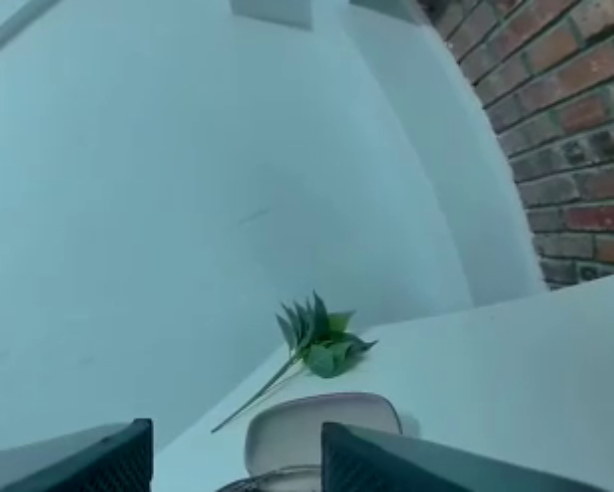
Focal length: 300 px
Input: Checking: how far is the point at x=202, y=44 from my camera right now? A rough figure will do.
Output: Around 0.74 m.
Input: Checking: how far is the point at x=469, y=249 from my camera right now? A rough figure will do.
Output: Around 0.68 m.
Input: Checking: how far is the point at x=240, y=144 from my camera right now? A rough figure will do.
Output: Around 0.75 m.
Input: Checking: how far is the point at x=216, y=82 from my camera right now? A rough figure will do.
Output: Around 0.74 m.
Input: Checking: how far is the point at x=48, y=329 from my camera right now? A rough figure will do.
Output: Around 0.70 m.
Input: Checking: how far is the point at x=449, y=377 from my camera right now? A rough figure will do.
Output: Around 0.34 m.
